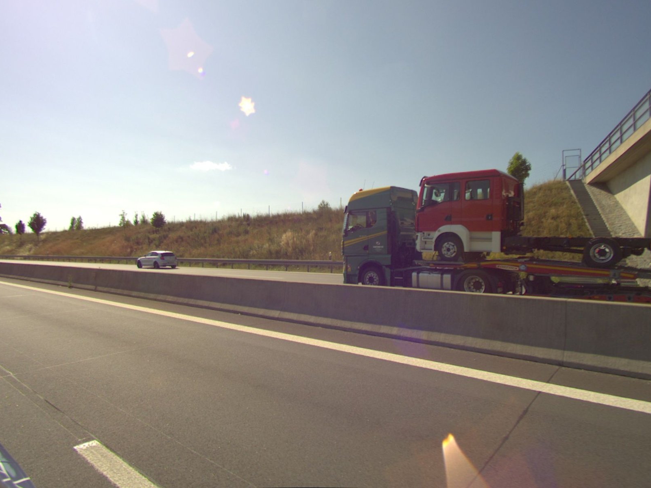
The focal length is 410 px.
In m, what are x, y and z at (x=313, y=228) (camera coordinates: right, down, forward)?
(-1.09, -1.34, 36.47)

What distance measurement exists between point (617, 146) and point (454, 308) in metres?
21.5

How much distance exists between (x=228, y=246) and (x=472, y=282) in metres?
32.5

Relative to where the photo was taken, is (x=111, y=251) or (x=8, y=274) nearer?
(x=8, y=274)

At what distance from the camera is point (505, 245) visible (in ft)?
38.9

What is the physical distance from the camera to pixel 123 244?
54.9 m

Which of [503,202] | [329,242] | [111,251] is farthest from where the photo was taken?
[111,251]

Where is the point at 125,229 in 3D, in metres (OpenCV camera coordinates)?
(-32.43, -2.27, 64.62)

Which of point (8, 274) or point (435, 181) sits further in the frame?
point (8, 274)

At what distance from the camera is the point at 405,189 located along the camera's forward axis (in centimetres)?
1379

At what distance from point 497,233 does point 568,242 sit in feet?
5.69

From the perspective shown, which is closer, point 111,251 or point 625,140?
point 625,140

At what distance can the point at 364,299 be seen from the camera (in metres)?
7.09

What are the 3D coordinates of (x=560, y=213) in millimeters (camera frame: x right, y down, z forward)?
(6145, -771, 10896)

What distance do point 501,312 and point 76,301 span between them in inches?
436

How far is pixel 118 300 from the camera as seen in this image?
37.4 ft

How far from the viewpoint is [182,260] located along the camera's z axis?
31.0 meters

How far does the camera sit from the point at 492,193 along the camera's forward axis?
11.8 metres

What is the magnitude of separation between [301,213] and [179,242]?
1575 cm

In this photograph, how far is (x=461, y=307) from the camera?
237 inches

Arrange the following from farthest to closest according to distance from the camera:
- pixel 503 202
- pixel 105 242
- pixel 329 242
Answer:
pixel 105 242 > pixel 329 242 > pixel 503 202

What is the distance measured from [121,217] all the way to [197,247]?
21.7 m

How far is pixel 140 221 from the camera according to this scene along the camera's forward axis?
6725 centimetres
